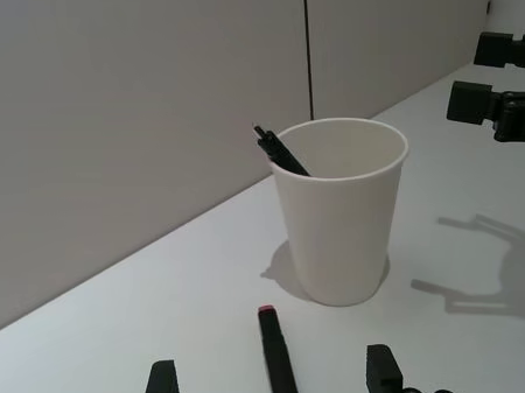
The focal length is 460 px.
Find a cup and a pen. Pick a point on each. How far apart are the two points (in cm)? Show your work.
Cup: at (336, 211), depth ≈ 26.7 cm
Pen: at (281, 380), depth ≈ 26.5 cm
Gap in the image plane ≈ 10.3 cm
Depth gap = 26.7 - 26.5 = 0.2 cm
Straight-line distance = √(gap in the image plane² + depth gap²) = √(10.3² + 0.2²) = 10.3 cm
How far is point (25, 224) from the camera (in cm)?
33.1
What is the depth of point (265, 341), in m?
0.290
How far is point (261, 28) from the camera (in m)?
0.416
